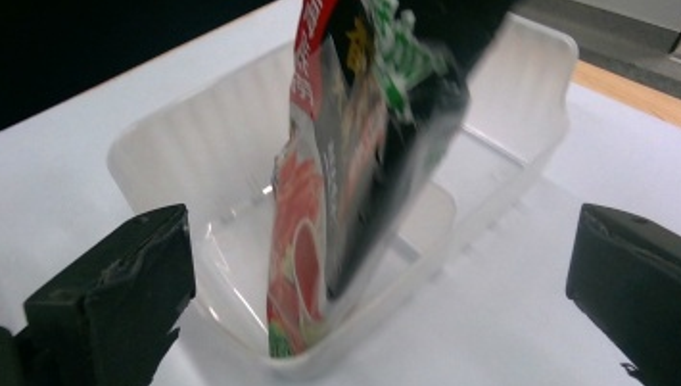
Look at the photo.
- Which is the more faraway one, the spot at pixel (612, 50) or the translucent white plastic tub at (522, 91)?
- The spot at pixel (612, 50)
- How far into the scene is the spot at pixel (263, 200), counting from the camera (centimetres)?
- Approximately 30.0cm
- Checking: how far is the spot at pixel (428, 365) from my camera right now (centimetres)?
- Approximately 21.5cm
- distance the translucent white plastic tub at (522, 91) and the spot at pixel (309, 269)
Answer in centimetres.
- Approximately 20.3cm
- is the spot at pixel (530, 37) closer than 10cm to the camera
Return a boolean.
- False
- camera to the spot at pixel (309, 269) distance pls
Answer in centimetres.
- Approximately 16.2cm
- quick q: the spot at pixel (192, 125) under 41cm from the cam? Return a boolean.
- True
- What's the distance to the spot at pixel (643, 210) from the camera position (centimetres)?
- Approximately 26.3cm
